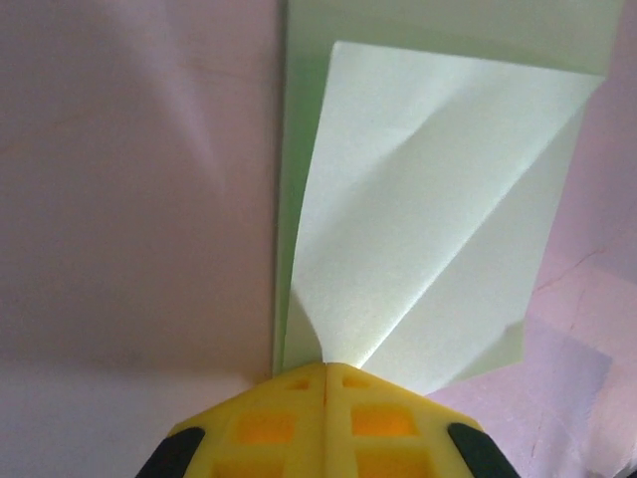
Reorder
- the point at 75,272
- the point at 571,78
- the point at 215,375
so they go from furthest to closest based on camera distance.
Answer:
the point at 571,78 > the point at 215,375 > the point at 75,272

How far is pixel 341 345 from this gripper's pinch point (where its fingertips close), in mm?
10

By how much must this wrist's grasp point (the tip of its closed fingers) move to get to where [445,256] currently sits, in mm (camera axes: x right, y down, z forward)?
(32, -30, 11)

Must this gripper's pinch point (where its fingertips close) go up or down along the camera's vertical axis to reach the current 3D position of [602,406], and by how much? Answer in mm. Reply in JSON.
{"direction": "down", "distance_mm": 63}

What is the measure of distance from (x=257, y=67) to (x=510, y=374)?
14.5cm

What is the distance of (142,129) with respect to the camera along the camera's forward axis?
58 mm

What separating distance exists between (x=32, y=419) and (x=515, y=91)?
0.121m

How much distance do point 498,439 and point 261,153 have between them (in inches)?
6.51

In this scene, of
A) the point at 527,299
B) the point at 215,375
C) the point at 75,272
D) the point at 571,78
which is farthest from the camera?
the point at 527,299

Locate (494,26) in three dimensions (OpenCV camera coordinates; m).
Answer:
(0.038, -0.047, 0.085)

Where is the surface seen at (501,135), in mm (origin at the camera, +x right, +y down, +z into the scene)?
(46, -26, 99)

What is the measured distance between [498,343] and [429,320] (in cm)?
4.2

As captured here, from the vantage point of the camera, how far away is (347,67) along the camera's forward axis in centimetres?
7.1

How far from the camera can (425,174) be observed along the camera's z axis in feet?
0.296

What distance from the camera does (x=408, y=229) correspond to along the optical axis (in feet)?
0.307

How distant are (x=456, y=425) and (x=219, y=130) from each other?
6.1 centimetres

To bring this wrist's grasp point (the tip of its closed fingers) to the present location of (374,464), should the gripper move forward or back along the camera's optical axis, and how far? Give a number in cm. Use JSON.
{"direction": "back", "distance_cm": 3.5}

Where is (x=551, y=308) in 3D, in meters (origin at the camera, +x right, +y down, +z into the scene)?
(0.089, 0.027, 0.148)

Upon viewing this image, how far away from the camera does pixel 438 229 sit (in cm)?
9.9

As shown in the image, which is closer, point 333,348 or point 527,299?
point 333,348

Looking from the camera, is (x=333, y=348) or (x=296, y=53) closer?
(x=296, y=53)

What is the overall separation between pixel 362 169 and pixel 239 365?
49 millimetres

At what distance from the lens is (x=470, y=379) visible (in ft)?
0.443

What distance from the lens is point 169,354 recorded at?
0.074m

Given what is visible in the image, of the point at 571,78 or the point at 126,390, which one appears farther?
the point at 571,78

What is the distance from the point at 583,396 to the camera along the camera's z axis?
20.3 centimetres

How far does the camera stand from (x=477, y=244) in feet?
0.360
